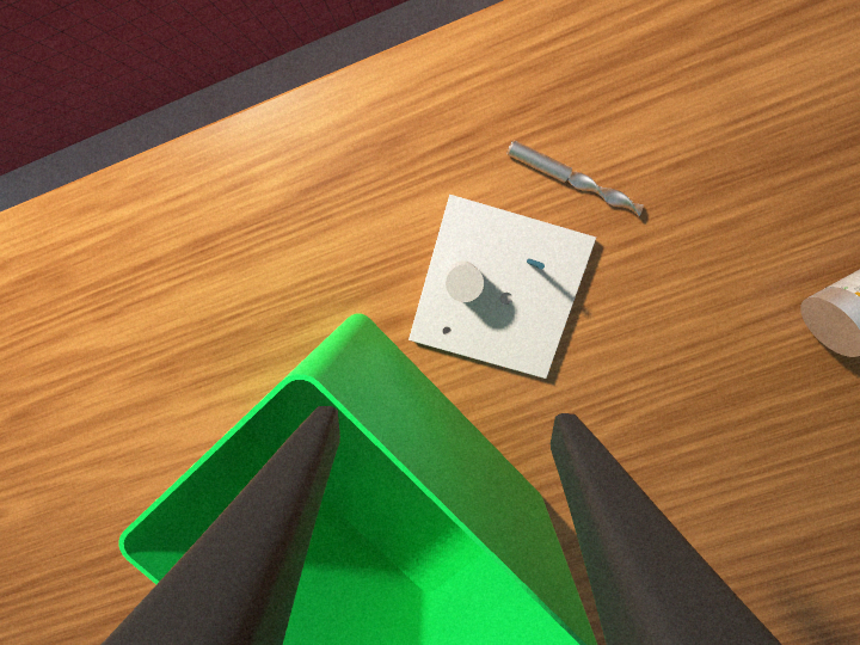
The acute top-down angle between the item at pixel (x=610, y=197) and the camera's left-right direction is 25 degrees.
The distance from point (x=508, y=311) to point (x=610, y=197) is 11cm.
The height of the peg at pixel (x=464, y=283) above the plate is 3cm.
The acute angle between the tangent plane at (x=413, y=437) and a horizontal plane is 90 degrees.
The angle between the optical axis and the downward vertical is 12 degrees.
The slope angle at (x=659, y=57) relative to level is 0 degrees.
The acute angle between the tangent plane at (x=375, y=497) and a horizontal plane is 0 degrees.
